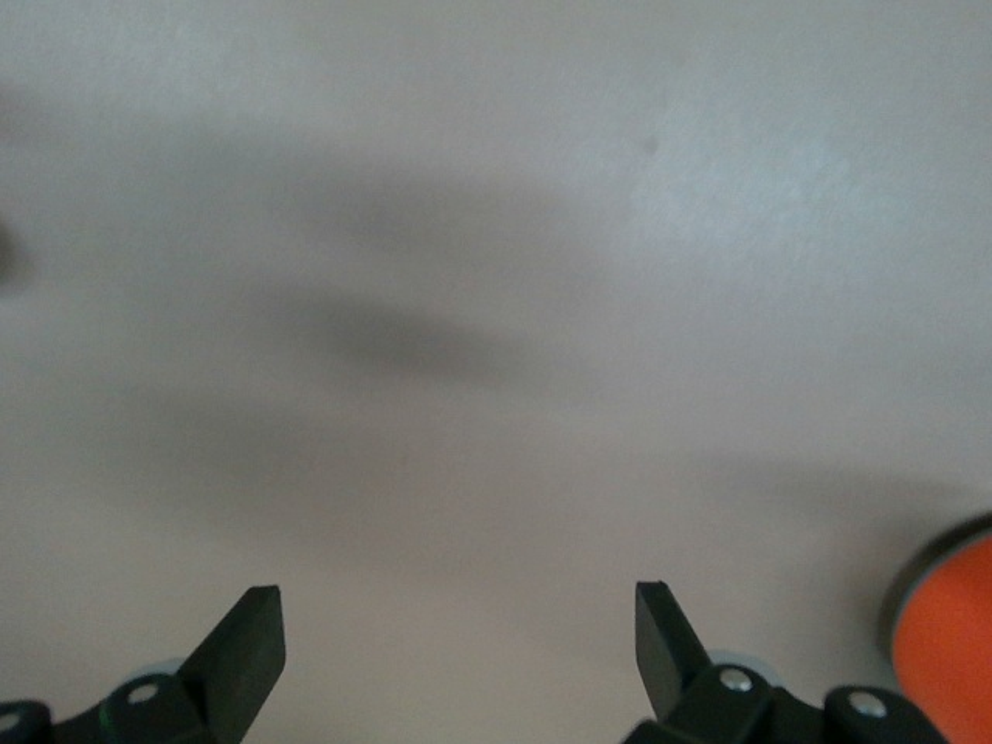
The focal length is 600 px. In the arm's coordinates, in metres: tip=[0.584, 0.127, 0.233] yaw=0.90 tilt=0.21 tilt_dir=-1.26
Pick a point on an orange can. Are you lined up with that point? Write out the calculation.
Orange can: at (935, 623)
Going straight down, the gripper lands at: (520, 368)
Error right in the picture ~ 0.258 m
Error up in the picture ~ -0.148 m
Picture right, in the arm's axes = (cos(yaw), sin(yaw)) = (cos(0.90), sin(0.90)) = (0.622, 0.783)
Picture up, in the arm's axes = (-sin(yaw), cos(yaw)) = (-0.783, 0.622)
Move = error right * picture right + error up * picture up = 0.258 * (0.622, 0.783) + (-0.148) * (-0.783, 0.622) = (0.276, 0.110) m
Target = tip + move = (0.584, 0.127) + (0.276, 0.110) = (0.860, 0.237) m
Distance to move = sqrt(0.276**2 + 0.110**2) = 0.297 m
Lined up (within 0.02 m)? 0.297 >= 0.02, so no
